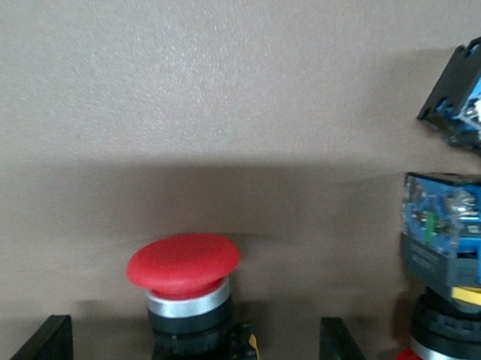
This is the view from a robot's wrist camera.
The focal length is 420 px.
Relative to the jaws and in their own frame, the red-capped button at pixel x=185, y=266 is 0.2 cm left, 3.3 cm up and 2.7 cm back.
